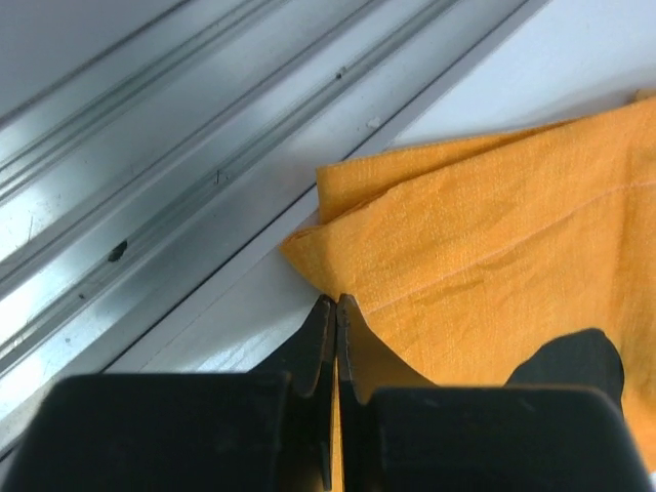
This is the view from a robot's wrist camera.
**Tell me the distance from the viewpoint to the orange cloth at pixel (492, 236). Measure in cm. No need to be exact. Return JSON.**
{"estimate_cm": 18}

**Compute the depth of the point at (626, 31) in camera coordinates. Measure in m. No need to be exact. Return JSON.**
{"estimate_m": 0.20}

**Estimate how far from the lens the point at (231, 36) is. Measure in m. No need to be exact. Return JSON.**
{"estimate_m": 0.12}

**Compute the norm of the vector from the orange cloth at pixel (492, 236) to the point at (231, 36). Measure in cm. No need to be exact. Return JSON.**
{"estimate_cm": 13}

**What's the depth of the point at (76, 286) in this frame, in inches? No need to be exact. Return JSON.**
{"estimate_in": 5}

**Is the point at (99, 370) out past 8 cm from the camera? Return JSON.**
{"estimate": true}

